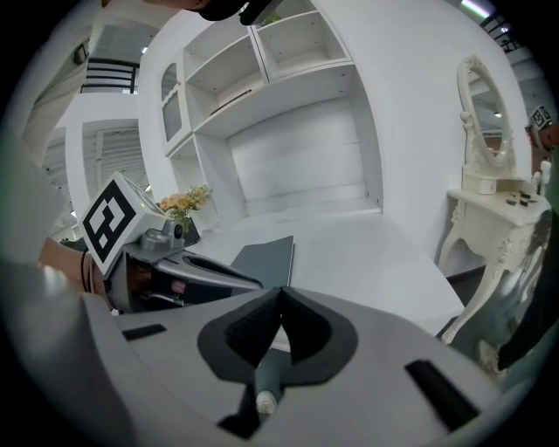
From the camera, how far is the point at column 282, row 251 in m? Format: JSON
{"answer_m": 0.338}
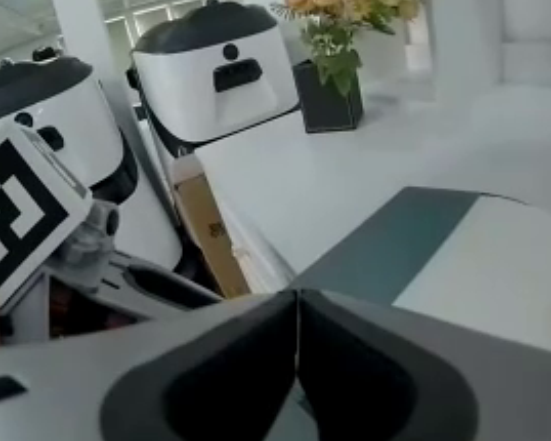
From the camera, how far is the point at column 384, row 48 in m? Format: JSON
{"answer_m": 0.648}
